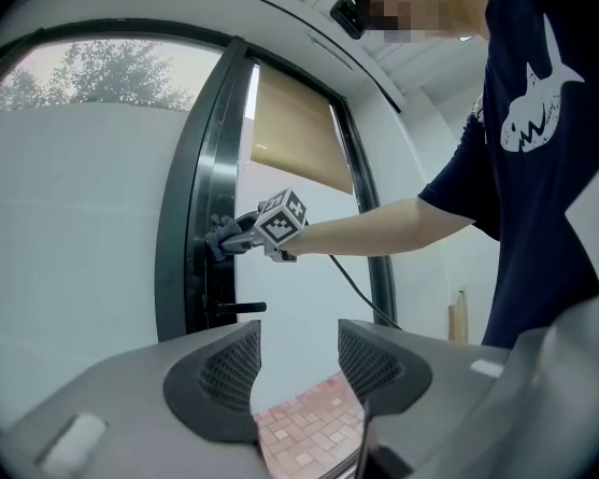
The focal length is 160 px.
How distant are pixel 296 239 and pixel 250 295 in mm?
230

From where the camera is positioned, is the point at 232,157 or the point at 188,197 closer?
the point at 188,197

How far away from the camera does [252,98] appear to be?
1.949 ft

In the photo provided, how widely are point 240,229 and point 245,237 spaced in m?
0.047

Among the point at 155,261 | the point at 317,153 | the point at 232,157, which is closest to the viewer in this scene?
the point at 155,261

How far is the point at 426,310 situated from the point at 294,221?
2.742ft

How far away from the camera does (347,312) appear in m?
0.628

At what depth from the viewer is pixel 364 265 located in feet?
2.512

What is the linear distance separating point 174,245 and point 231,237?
128 mm

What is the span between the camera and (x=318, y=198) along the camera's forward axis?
2.228ft

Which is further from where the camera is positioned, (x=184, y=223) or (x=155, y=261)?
(x=184, y=223)

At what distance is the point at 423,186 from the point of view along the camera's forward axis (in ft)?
2.326

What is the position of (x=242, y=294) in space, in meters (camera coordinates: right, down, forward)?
(-0.156, 0.150, 0.416)

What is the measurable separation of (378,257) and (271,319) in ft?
2.111

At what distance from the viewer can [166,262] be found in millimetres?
279

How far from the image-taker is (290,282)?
512 mm

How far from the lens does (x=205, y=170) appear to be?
0.384 metres

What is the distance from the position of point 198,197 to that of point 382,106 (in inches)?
50.55

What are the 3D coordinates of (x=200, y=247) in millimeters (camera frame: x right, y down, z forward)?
(-229, 16, 341)

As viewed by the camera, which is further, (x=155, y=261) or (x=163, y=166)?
(x=163, y=166)

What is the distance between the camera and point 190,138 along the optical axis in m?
0.361

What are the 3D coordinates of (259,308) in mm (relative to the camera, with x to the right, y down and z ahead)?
(-97, 168, 370)

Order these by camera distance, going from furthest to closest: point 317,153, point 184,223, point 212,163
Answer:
point 317,153, point 212,163, point 184,223
